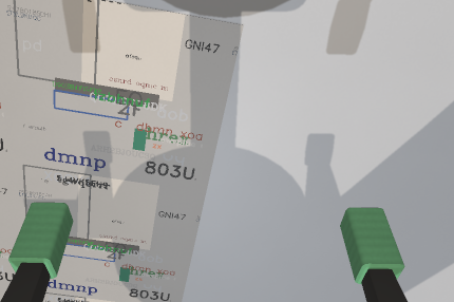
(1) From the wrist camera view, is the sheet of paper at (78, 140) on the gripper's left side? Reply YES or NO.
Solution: YES
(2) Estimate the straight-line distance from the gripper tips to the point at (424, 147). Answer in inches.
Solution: My estimate: 3.4 in.
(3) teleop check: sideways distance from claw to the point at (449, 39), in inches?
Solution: For the point at (449, 39): 2.8 in to the right.
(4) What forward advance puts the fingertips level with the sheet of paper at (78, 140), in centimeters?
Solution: 4.2 cm or so.
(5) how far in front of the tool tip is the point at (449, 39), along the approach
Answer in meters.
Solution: Approx. 0.051 m.
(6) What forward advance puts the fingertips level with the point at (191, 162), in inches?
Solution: Something like 1.6 in.
